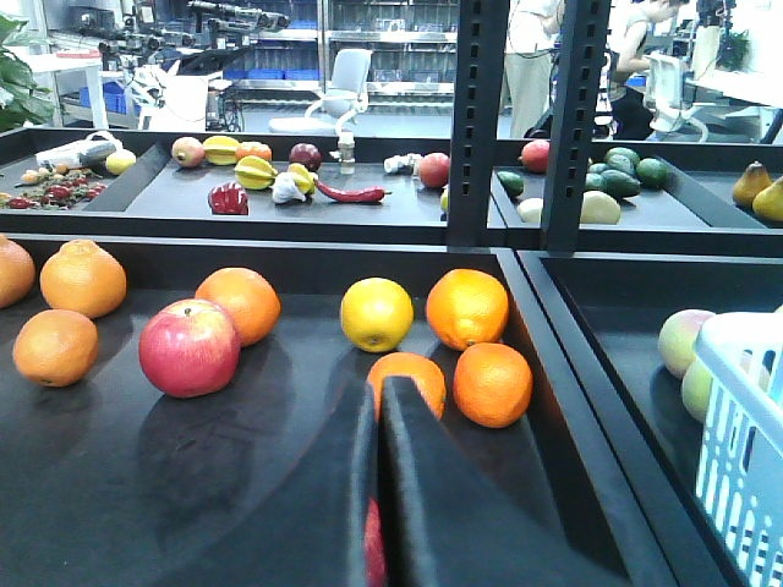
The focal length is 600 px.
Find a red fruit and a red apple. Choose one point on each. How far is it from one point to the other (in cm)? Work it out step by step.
Red fruit: at (534, 158), depth: about 148.4 cm
Red apple: at (189, 343), depth: about 56.6 cm
Difference across the image: about 65.5 cm
Depth difference = 148.4 - 56.6 = 91.8 cm
Total distance = sqrt(difference across the image^2 + depth difference^2) = sqrt(65.5^2 + 91.8^2) = 112.8 cm
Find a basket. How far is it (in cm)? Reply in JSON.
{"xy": [740, 464], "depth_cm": 39.0}
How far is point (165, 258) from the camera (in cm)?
83.1
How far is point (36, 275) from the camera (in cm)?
84.6
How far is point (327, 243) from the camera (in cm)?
83.2
